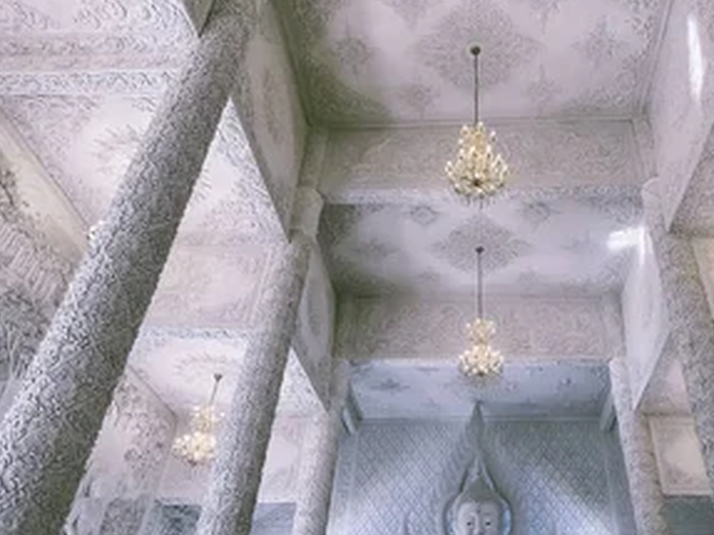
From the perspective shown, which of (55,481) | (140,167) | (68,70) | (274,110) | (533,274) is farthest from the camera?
(533,274)

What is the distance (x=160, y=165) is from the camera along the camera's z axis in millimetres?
4641

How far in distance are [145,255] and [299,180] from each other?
4941mm

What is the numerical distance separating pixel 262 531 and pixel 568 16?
10140mm

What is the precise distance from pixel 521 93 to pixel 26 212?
6.10 meters

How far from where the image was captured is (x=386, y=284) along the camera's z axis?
37.8 ft

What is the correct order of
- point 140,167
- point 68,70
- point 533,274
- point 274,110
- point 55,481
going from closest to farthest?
point 55,481 → point 140,167 → point 68,70 → point 274,110 → point 533,274

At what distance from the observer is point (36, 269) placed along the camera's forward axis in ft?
27.1

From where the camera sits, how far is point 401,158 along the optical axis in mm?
9324

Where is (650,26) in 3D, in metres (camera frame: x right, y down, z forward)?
(3.61, -2.95, 7.79)

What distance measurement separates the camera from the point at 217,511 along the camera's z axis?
616 centimetres

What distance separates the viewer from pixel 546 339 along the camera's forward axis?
1084cm

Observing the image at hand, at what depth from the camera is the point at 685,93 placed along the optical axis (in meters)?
7.18

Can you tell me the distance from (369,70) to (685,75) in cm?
394

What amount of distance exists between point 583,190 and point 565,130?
113cm

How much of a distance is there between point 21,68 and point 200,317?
3.66m

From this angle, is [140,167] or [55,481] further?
[140,167]

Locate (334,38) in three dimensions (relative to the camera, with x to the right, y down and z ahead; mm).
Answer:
(-198, -2826, 8588)

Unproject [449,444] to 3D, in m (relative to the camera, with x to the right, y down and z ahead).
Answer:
(1.86, 3.45, 12.74)

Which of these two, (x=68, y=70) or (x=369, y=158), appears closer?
(x=68, y=70)

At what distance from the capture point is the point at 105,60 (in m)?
6.37

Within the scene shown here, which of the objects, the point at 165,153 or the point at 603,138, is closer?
the point at 165,153

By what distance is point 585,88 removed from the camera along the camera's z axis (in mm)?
8680
